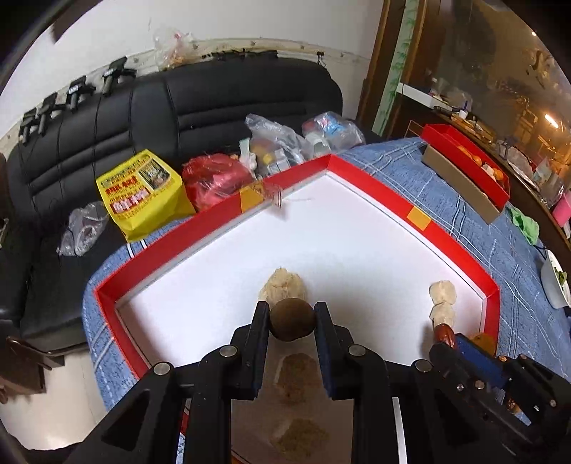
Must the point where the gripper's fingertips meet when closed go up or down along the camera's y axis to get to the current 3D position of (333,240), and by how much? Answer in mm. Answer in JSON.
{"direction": "up", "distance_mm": 46}

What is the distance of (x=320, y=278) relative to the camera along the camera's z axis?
0.528 feet

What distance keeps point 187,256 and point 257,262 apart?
5.2 centimetres

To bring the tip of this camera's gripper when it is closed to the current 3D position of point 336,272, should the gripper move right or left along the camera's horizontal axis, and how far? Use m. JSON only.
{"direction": "right", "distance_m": 0.039}

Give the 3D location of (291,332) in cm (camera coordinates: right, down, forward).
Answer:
(0.2, 4.0, 10.6)

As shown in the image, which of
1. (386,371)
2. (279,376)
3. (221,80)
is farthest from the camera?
(221,80)

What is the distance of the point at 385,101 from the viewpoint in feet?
3.351

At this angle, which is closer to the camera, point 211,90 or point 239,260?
point 239,260

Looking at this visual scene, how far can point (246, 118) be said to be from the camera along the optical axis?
68.7cm

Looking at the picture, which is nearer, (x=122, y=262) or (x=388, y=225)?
(x=122, y=262)

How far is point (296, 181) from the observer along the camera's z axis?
0.211 meters

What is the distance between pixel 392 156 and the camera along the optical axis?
1.104 ft

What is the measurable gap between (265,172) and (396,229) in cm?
58.9

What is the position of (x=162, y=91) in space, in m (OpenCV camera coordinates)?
(-0.496, -0.648, 0.593)

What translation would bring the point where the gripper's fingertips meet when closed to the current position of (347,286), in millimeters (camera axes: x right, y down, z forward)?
(46, -10, 30)

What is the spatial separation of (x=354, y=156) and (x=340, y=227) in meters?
0.176

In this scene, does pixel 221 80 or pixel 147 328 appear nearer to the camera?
pixel 147 328

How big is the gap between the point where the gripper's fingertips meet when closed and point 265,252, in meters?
0.052

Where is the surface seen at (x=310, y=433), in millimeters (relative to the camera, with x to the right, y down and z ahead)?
(11, 84, 77)

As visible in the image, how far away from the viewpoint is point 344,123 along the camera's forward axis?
2.561 ft

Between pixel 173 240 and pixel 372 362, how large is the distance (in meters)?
0.133

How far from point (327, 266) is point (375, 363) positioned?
10.5cm

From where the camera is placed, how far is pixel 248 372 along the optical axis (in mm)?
71

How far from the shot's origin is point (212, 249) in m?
0.158

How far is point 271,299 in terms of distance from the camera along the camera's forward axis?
0.128m

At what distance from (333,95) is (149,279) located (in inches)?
49.26

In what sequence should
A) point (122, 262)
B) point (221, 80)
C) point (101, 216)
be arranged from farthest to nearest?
1. point (221, 80)
2. point (101, 216)
3. point (122, 262)
